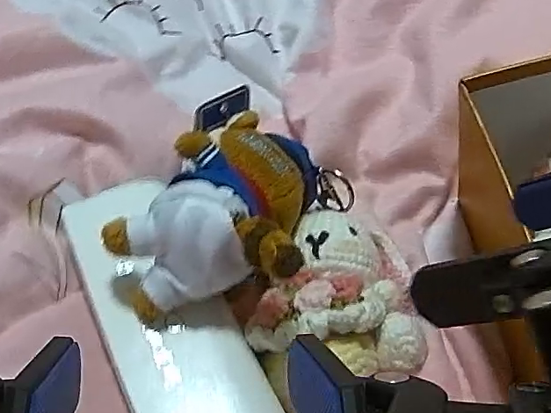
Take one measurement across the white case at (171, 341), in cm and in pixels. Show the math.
Physical size ≈ 5.5 cm
Opposite edges: (114, 366), (231, 315)
Size in the image = sqrt((231 - 114)^2 + (366 - 315)^2) = 128 px
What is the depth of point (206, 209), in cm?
25.7
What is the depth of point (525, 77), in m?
0.298
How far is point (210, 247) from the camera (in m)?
0.253
